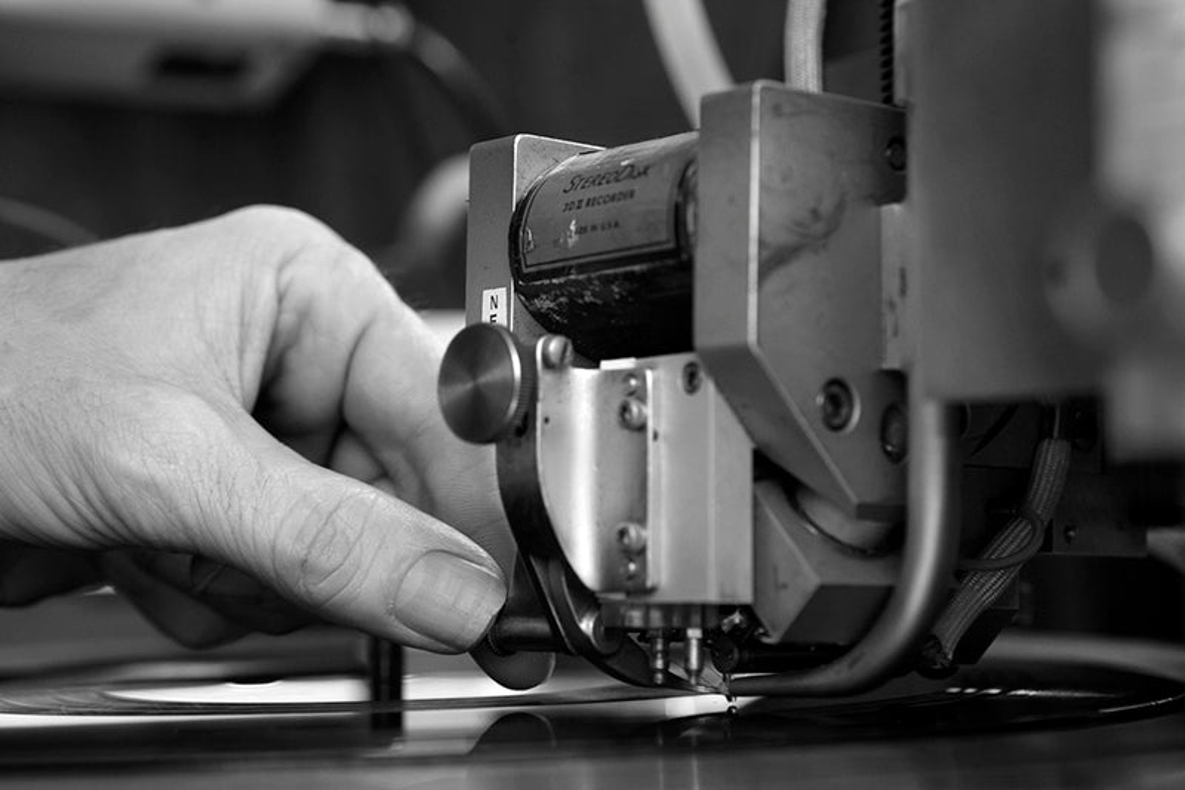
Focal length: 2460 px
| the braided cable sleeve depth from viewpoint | 49 cm. |
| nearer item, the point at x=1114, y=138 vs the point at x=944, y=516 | The point at x=1114, y=138. |
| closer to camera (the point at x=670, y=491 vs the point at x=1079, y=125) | The point at x=1079, y=125. |
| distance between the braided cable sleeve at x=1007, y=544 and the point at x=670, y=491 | 7 cm. |
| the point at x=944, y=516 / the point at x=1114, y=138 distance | 9 cm. |
